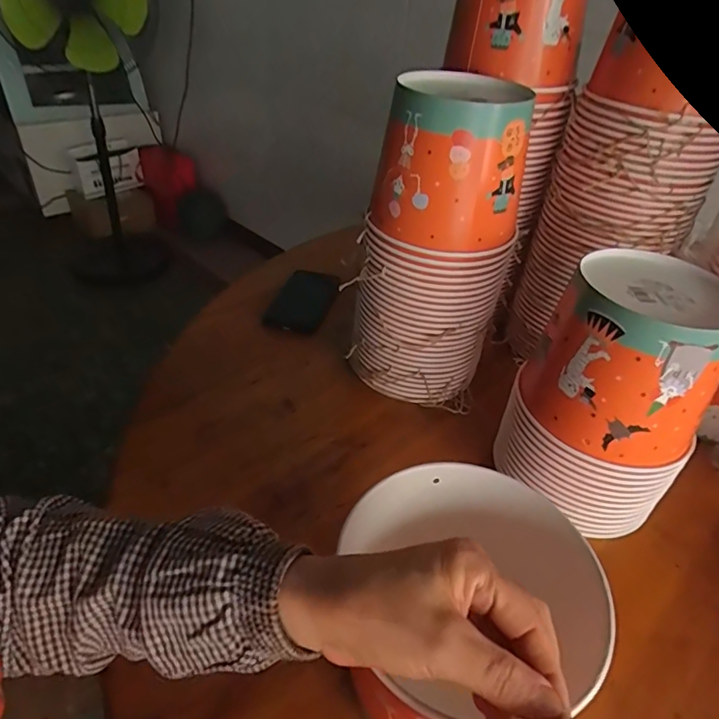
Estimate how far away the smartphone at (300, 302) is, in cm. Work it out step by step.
Edges: (262, 324), (338, 278)
Actual size across the line of sight ~ 13.8 cm
Size in pixels = sqrt((338 - 262)**2 + (324 - 278)**2) = 89 px
Focal length ~ 510 px
Depth = focal length * actual size / size in pixels = 510 * 13.8 / 89 = 79.1 cm
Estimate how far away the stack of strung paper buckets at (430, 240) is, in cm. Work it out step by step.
Edges: (474, 74), (400, 400)
Actual size across the line of sight ~ 36.1 cm
Size in pixels = sqrt((474 - 400)**2 + (400 - 74)**2) = 334 px
Depth = focal length * actual size / size in pixels = 510 * 36.1 / 334 = 55.1 cm
